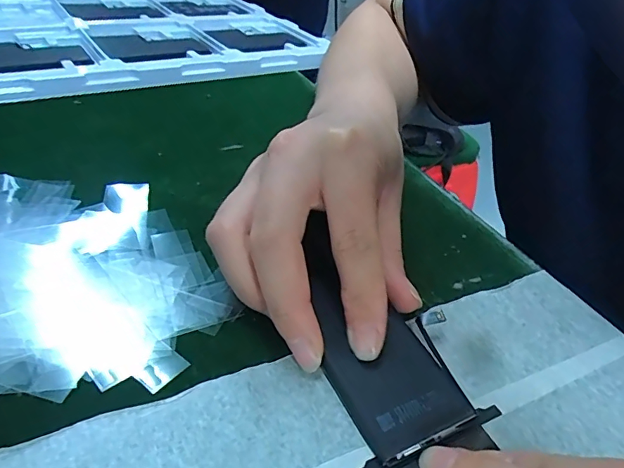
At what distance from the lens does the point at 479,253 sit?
231 millimetres

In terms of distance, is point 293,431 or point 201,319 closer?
point 293,431

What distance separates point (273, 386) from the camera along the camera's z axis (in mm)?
160

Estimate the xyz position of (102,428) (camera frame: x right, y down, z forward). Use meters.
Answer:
(-0.064, 0.060, 0.143)

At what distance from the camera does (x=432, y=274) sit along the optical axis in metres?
0.215

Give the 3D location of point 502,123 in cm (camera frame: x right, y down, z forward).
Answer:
(10.7, -6.2, 26.1)

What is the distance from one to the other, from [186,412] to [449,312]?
0.368 ft

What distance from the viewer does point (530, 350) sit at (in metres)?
0.183

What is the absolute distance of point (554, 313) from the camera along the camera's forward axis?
0.658ft

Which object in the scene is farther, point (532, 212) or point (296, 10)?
point (296, 10)

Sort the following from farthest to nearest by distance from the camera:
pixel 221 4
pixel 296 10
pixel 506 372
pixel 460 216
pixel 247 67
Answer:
1. pixel 296 10
2. pixel 221 4
3. pixel 247 67
4. pixel 460 216
5. pixel 506 372

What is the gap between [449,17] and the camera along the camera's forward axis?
0.288 meters

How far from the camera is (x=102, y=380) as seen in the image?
155 millimetres

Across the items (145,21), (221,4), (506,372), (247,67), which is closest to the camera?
(506,372)

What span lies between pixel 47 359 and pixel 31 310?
24 millimetres

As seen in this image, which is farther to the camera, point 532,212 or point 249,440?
point 532,212

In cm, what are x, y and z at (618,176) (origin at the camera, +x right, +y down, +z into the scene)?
(14.4, -2.7, 21.8)

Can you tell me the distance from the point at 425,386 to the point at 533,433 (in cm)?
3.8

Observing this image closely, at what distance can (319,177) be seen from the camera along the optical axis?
175 mm

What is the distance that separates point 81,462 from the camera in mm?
134

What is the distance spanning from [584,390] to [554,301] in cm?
4.6

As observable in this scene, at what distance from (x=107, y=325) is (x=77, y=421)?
0.128 ft

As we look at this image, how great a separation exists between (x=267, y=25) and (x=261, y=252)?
0.414 metres
